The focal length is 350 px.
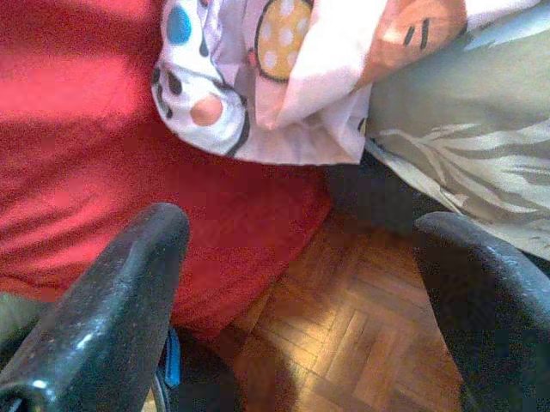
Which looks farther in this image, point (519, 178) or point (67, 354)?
point (519, 178)

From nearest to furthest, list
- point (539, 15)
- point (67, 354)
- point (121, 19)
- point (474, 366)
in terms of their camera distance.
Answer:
point (67, 354), point (474, 366), point (539, 15), point (121, 19)

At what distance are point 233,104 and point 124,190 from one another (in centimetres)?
13.5

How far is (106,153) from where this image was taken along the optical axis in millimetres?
305

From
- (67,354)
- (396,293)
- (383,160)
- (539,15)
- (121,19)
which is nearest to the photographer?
(67,354)

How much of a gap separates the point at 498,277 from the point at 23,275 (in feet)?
1.212

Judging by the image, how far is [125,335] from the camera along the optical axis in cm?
6.1

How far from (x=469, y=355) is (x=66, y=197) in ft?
1.035

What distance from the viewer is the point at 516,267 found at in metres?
0.066

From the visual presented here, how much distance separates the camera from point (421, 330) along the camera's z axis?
55.0 centimetres

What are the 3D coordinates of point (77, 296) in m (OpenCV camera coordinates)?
(-0.034, 0.016, 0.061)

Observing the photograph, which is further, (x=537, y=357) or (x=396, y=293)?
(x=396, y=293)

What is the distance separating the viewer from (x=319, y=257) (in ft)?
2.080

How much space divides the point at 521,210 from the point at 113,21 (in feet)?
1.276

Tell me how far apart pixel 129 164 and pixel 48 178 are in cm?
6.9

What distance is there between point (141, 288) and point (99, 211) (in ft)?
0.968

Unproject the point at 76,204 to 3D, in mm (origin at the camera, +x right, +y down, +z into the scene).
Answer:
(-175, -2, 307)

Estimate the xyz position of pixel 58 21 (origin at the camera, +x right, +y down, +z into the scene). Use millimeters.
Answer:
(-144, -125, 232)

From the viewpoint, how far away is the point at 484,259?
0.230 ft

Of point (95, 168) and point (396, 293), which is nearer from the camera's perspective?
point (95, 168)

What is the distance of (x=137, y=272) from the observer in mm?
67

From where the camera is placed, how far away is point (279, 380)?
574mm

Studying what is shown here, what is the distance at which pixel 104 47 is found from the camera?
270 mm
